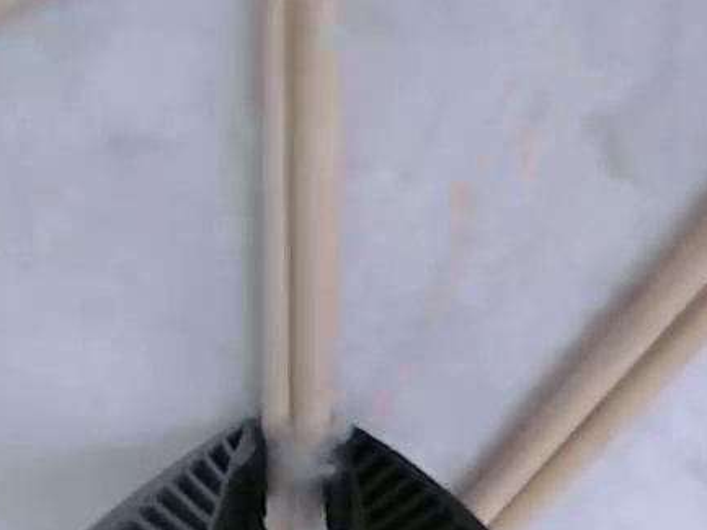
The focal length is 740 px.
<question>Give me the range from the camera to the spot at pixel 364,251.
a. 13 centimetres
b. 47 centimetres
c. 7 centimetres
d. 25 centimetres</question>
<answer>a</answer>
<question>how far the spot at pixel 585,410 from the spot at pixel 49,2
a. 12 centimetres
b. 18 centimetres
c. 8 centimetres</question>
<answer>a</answer>
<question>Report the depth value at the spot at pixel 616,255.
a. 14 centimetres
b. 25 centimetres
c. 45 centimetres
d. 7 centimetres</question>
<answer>a</answer>
